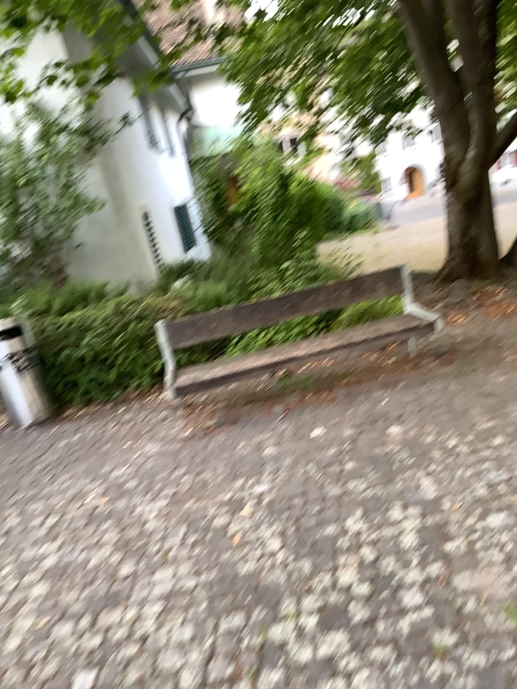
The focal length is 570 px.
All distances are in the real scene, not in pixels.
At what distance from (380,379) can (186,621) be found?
265cm

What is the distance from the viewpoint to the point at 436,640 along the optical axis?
1.85 meters

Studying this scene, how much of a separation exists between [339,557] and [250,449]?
1293mm

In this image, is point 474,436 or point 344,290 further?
point 344,290

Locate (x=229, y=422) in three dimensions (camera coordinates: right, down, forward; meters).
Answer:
(-0.22, 0.57, 4.09)

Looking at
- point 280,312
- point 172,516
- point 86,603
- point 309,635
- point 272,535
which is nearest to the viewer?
point 309,635

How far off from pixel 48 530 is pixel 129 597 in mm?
902

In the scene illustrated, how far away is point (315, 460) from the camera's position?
10.6ft

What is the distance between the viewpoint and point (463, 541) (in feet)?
7.52

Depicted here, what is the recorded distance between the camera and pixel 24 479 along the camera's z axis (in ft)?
12.4

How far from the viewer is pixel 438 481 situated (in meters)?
2.74

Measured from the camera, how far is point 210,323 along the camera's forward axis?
4.41 meters

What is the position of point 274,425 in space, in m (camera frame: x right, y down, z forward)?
(0.10, 0.56, 3.87)

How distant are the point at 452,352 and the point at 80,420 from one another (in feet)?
10.3

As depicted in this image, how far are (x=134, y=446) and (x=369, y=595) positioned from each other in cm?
229

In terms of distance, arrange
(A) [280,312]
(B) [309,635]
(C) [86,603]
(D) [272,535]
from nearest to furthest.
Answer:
(B) [309,635] → (C) [86,603] → (D) [272,535] → (A) [280,312]

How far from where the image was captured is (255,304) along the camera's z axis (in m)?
4.48

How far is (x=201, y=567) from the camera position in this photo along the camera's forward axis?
2.46 meters

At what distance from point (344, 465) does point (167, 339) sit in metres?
1.84

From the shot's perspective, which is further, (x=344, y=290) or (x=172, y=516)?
(x=344, y=290)

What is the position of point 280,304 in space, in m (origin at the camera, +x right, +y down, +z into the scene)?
(0.16, -0.30, 4.50)

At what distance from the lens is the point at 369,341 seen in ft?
13.7
